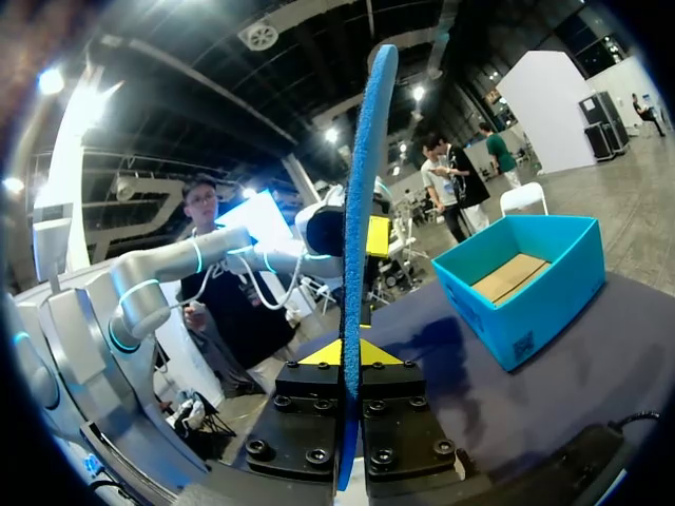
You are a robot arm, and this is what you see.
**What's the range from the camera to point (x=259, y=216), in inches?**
about 72.1in

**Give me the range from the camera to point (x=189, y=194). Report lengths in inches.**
about 29.1in

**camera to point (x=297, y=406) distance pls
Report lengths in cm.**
about 6.5cm

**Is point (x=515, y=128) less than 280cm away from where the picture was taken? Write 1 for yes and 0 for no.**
0

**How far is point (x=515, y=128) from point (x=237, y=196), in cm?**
about 854.4cm

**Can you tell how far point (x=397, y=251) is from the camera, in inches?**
about 123.3in

